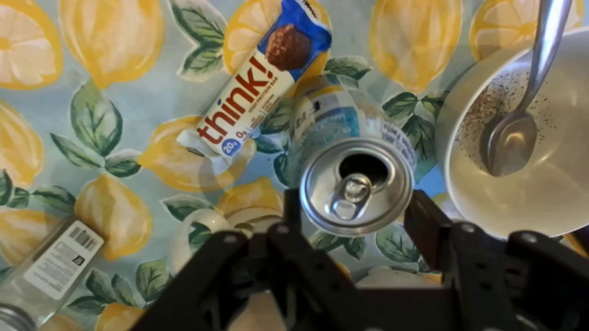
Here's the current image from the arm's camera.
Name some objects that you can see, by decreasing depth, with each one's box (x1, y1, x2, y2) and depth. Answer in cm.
- white bowl: [435, 28, 589, 237]; 26.6 cm
- metal spoon: [480, 0, 572, 177]; 26.4 cm
- clear glass bottle: [0, 221, 104, 331]; 23.3 cm
- think protein bar: [178, 0, 331, 163]; 22.5 cm

